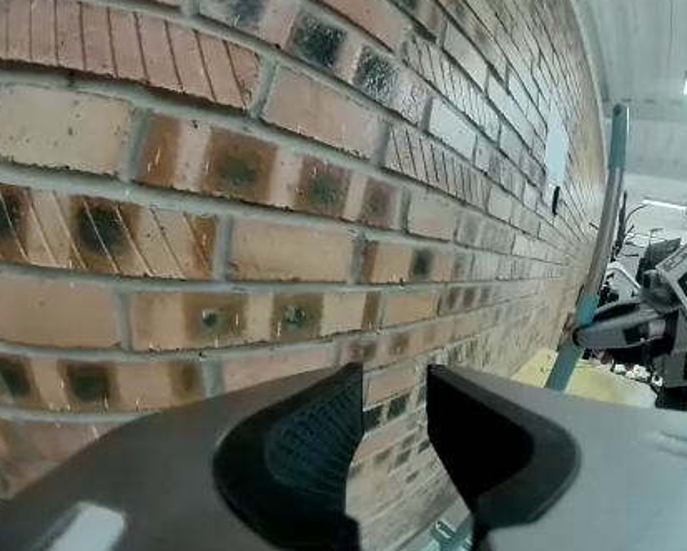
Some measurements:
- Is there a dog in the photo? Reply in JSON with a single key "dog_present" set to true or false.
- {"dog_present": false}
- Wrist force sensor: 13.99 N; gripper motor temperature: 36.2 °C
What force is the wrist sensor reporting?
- The wrist sensor is reporting a force of 13.99 N.
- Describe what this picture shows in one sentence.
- A gripper with two black fingers is in front of a patterned brick wall, with a teal and grey upright bar and some machinery visible to the right.
- Is the point at (607, 247) more distant from the camera than 0.4 m? (yes/no)
- No.
- Need depth of the point at (386, 260) from the camera. I need it in m.
- The camera is 0.278 m from the point at (386, 260).
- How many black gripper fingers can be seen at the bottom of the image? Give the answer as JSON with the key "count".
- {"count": 2}
